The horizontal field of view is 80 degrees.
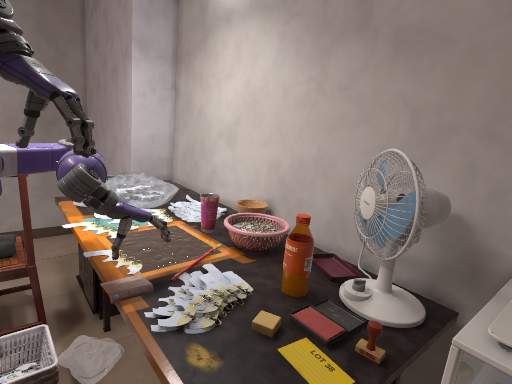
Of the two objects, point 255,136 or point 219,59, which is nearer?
point 255,136

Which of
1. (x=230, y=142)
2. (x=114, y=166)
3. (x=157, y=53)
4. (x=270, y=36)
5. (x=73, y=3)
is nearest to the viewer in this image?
(x=270, y=36)

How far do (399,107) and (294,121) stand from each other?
1.369 feet

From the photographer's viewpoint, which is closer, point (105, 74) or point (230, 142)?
point (230, 142)

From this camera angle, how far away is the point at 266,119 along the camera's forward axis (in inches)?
52.80

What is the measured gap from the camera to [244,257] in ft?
3.28

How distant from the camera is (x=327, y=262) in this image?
101.5 centimetres

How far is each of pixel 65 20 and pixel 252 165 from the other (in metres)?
2.27

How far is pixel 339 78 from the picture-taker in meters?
1.04

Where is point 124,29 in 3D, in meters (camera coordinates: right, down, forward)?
(-0.796, -0.983, 1.858)

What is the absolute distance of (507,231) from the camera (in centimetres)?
72.3

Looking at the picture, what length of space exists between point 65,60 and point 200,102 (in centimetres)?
162.2

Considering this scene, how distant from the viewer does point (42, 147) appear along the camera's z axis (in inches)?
32.43

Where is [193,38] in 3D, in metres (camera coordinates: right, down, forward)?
(-0.361, -0.887, 1.775)

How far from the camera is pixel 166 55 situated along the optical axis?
6.260 feet

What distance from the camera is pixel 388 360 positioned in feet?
1.97

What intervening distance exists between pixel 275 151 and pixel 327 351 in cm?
85.7

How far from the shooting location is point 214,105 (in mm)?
1651

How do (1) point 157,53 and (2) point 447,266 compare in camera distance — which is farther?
(1) point 157,53

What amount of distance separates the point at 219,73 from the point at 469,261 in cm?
135.1

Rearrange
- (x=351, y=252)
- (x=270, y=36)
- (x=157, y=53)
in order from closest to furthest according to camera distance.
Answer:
(x=351, y=252) < (x=270, y=36) < (x=157, y=53)

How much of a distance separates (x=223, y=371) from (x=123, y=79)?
6.223 ft

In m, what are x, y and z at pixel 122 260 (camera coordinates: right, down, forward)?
(-0.390, 0.200, 0.898)
